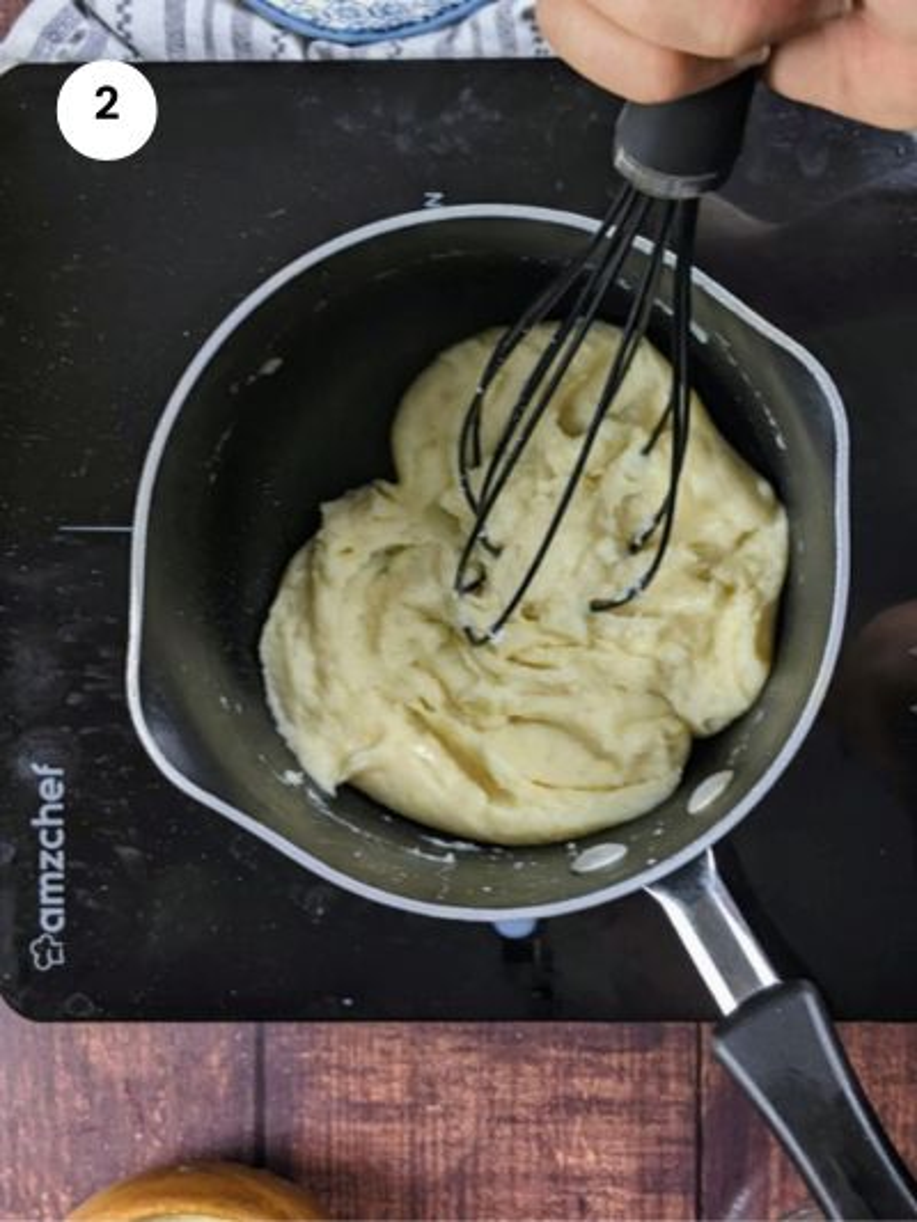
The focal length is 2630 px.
Report the depth value at point (622, 1044). Give it in centimetres. 73.4
what depth is the whisk at
Give it in centimetres. 58.7
Can you tell how far the saucepan rim is from the camera? Give it in centimetres. 64.7
How far back from the lens is point (283, 425)? Give it in centimetres. 68.0
From this vantage point, how far off is point (753, 964)? Give it in centimetres. 64.3
Please tell me the depth of point (42, 805) as seen from the camera. Give it in centimetres. 67.2
